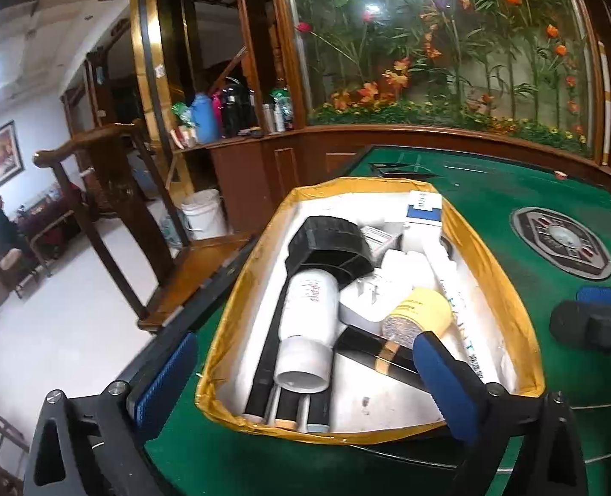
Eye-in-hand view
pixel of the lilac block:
no lilac block in view
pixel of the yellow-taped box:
column 482, row 266
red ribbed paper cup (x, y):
not found
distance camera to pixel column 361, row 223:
279 millimeters
